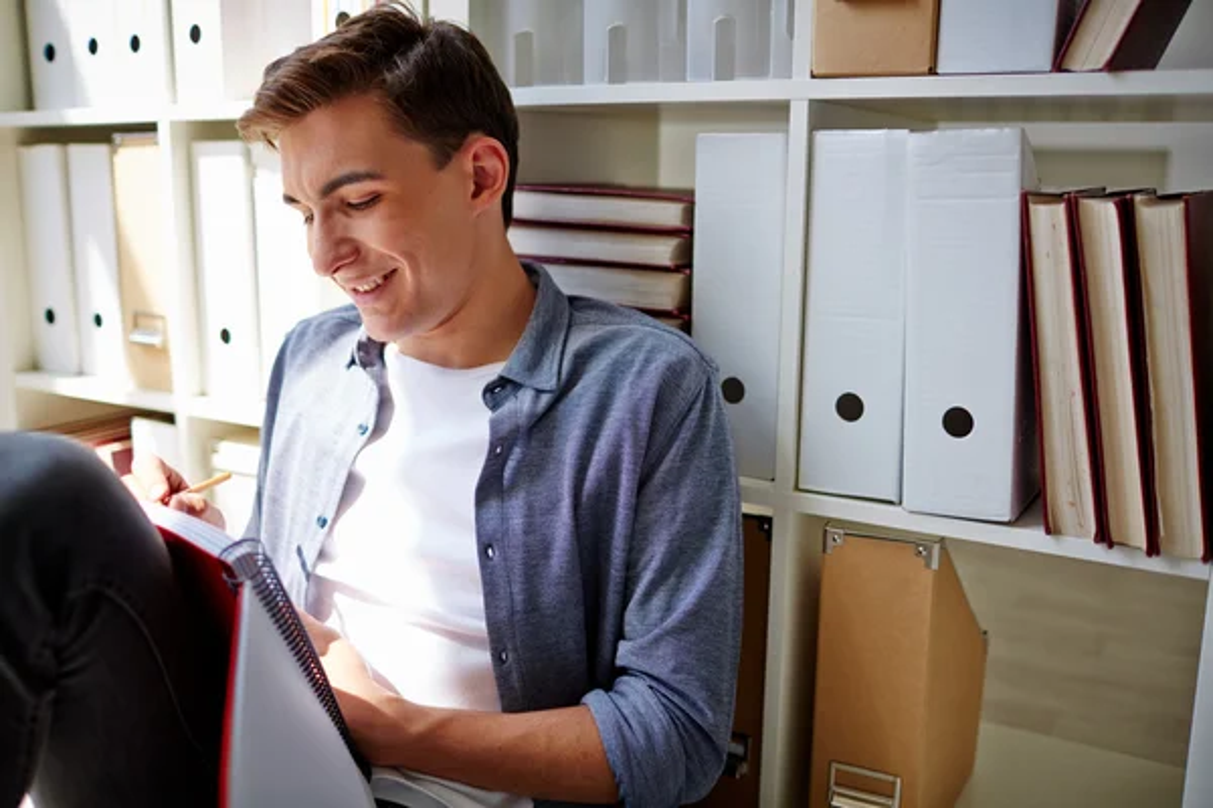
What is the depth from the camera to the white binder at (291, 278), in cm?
152.2
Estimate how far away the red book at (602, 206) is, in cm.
130.4
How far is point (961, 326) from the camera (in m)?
1.067
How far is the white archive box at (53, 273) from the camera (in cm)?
175.2
